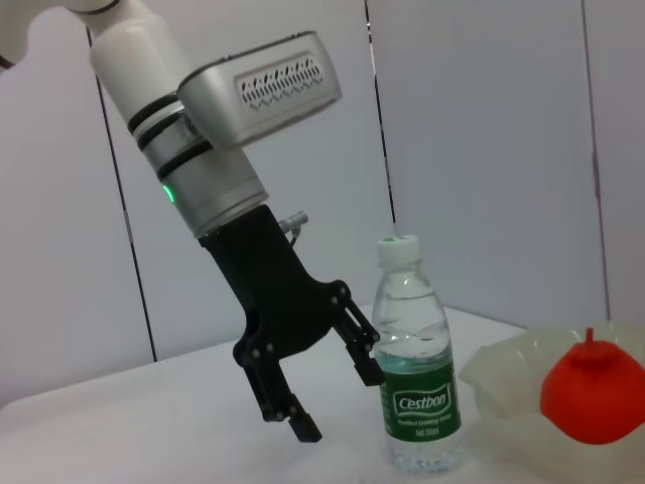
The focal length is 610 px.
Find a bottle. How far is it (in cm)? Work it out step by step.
Pixel: (418, 373)
Endpoints: (377, 360), (451, 351)
Apparent size = √((451 − 377)² + (360 − 351)²) = 75 px
True size ≈ 5.6 cm
Distance from the camera = focal length × true size ÷ apparent size = 610 × 5.6 ÷ 75 = 45.5 cm
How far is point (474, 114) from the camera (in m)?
0.777
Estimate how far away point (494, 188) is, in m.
0.773
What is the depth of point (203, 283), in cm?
89.3
